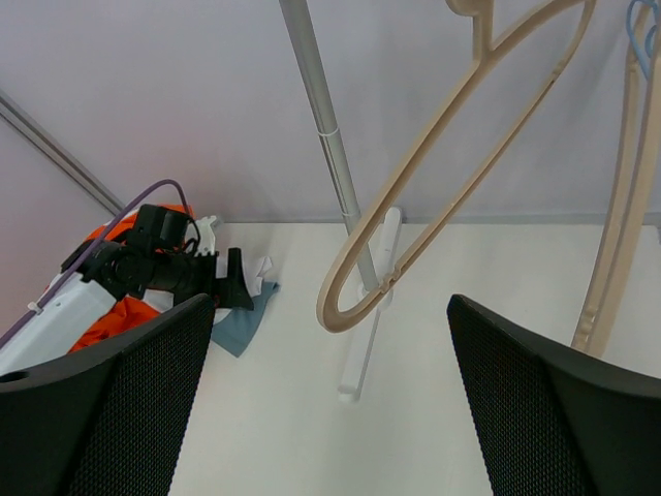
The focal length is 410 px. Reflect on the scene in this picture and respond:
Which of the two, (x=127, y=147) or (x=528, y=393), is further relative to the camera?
(x=127, y=147)

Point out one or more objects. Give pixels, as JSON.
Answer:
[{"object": "hanger", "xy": [390, 279]}]

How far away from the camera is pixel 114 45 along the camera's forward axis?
23.54 inches

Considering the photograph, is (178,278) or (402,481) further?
(178,278)

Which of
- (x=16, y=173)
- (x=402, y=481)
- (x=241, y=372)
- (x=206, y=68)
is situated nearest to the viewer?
(x=402, y=481)

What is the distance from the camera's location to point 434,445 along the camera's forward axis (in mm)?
553

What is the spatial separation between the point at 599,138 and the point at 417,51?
11.43 inches

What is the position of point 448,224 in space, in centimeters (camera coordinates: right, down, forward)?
(21.3, -4.9, 75.5)

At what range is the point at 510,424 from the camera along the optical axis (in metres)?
0.099

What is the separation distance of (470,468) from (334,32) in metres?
0.594

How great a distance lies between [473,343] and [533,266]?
60.4 centimetres

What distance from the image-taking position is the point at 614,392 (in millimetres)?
64

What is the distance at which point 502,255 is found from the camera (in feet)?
2.249

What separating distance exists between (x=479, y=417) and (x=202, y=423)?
66.0 cm

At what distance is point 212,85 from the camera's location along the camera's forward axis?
624 millimetres

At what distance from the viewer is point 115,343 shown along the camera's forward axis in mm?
97

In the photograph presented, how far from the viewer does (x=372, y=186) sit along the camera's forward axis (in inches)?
29.52

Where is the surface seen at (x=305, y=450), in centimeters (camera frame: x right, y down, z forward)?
(-4.5, 29.8, 60.1)
